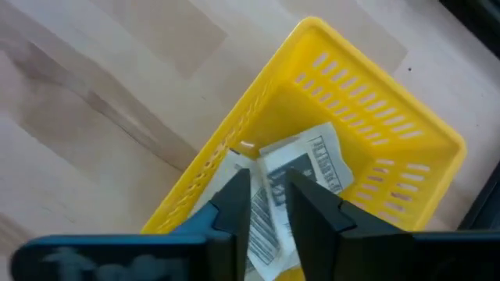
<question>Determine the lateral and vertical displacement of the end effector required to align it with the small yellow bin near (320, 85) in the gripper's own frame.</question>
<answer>right 3.4 cm; up 3.1 cm</answer>
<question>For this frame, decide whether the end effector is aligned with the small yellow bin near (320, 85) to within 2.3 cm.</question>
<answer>no</answer>
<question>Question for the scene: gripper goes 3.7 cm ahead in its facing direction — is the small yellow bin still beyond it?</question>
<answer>yes</answer>
